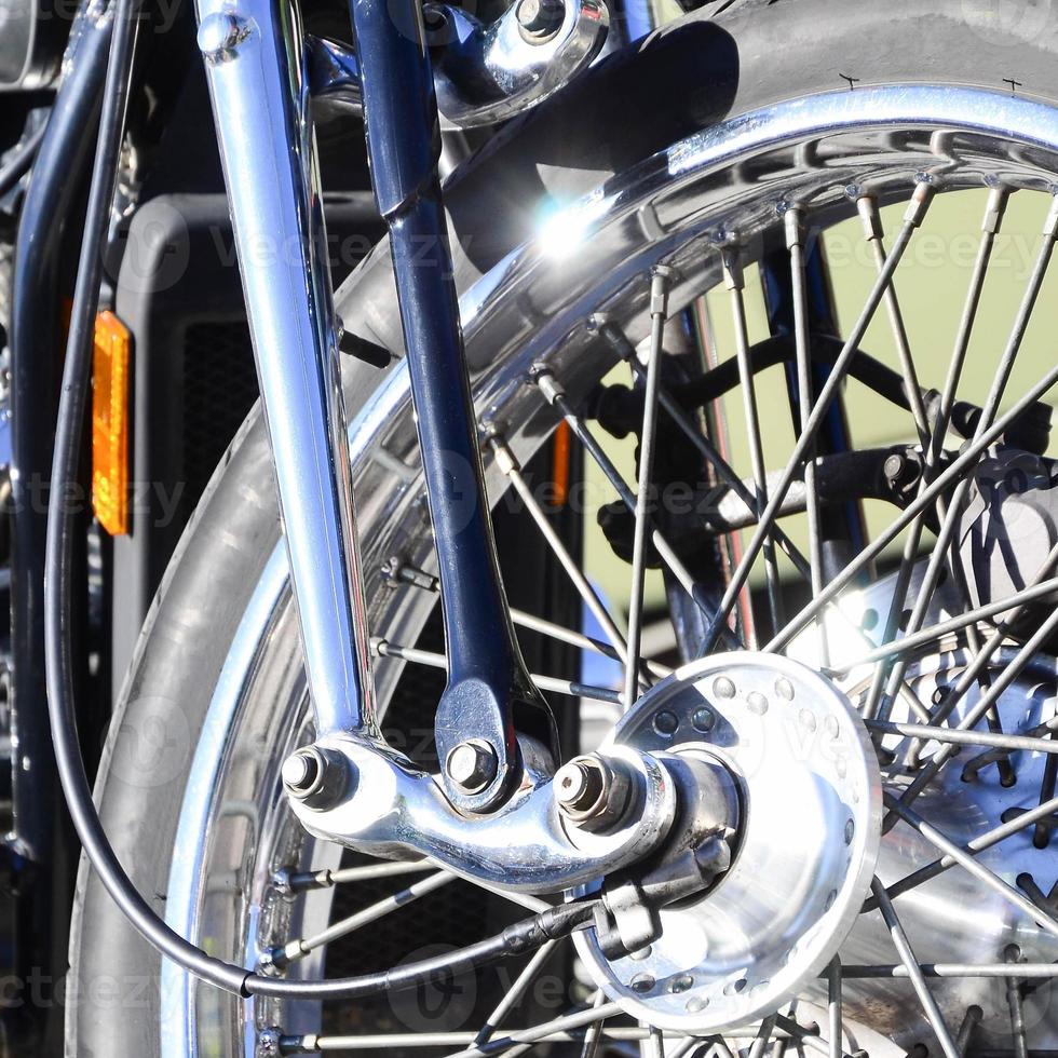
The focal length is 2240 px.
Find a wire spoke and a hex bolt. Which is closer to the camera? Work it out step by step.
Wire spoke: at (822, 403), depth ≈ 84.8 cm
Hex bolt: at (592, 791), depth ≈ 73.4 cm
Comparison: 73.4 < 84.8
Answer: hex bolt
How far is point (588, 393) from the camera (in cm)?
100.5
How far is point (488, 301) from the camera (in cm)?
92.5
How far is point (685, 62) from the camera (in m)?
0.869
